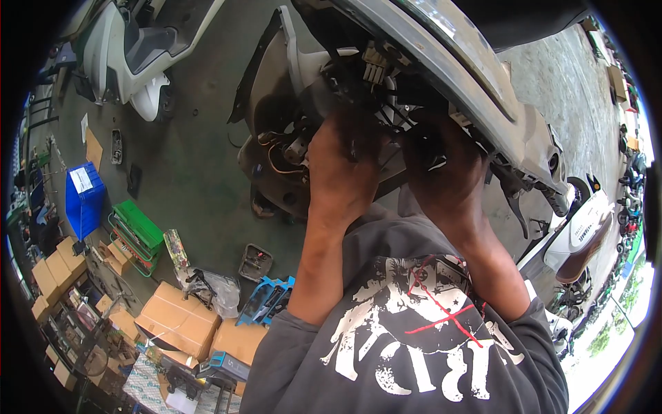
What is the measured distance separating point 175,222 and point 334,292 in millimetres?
1522

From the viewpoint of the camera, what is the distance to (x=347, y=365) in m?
0.19

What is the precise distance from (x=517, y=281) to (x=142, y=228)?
196.6 centimetres

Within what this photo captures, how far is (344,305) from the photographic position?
12.10 inches

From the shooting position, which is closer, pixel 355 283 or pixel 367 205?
pixel 367 205

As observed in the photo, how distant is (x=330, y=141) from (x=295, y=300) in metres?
0.23

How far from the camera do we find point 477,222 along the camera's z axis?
0.19m

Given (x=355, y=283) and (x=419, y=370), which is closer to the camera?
(x=419, y=370)

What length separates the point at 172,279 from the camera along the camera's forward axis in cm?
133.1

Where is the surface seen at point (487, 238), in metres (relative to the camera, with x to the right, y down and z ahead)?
(0.174, 0.029, 0.195)

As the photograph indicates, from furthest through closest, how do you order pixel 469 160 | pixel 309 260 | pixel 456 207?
1. pixel 309 260
2. pixel 456 207
3. pixel 469 160

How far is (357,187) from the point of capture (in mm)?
204

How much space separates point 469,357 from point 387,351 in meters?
0.09

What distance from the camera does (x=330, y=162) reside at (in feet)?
0.64

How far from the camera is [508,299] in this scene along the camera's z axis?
209 millimetres

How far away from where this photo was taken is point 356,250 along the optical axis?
0.43 meters

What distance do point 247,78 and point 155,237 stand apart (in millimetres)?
1473

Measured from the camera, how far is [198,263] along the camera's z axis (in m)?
1.34

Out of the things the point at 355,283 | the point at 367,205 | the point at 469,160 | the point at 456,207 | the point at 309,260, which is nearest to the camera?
the point at 469,160

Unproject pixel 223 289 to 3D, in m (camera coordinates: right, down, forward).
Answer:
(-0.753, 0.515, 1.246)

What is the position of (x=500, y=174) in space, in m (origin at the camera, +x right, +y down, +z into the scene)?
(0.183, -0.043, 0.178)

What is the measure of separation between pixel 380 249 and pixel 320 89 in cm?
29.5

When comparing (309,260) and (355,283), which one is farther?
(355,283)
